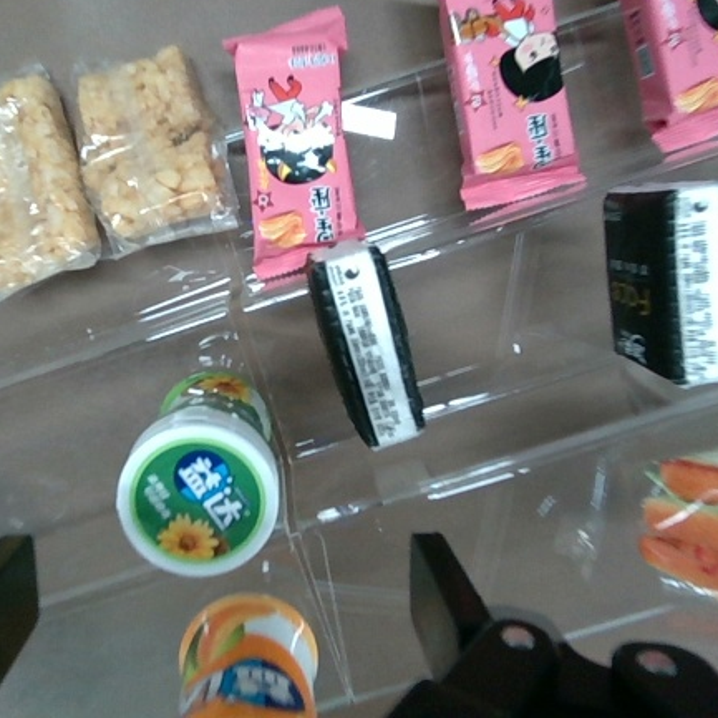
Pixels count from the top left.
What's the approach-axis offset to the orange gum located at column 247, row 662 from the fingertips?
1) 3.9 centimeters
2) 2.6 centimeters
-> 1
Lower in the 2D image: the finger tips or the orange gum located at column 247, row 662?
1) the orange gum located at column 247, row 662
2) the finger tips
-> 1
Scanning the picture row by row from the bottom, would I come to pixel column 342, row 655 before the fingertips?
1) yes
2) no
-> 1
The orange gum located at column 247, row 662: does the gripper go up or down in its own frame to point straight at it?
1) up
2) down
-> 2
